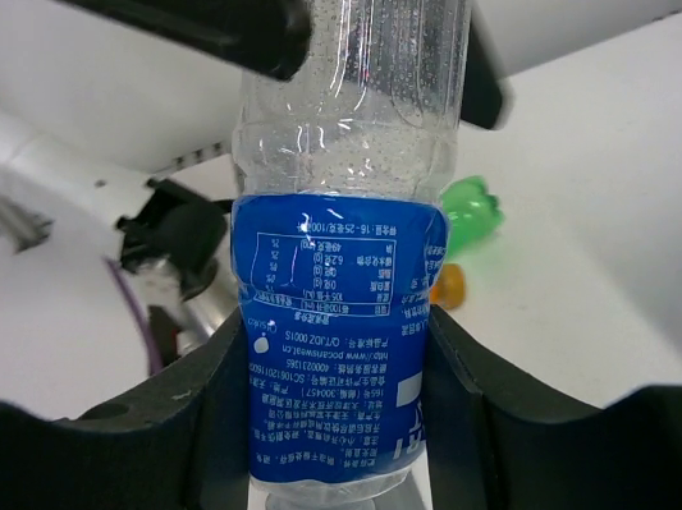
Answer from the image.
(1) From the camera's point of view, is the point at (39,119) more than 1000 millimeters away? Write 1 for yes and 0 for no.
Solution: 0
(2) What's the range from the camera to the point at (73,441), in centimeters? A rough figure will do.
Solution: 5 centimeters
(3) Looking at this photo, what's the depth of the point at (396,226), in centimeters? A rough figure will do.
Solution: 11 centimeters
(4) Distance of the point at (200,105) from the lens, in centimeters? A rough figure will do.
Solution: 71 centimeters
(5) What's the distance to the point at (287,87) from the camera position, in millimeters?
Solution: 114 millimeters
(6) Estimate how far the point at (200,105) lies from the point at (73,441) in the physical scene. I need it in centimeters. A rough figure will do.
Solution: 72 centimeters
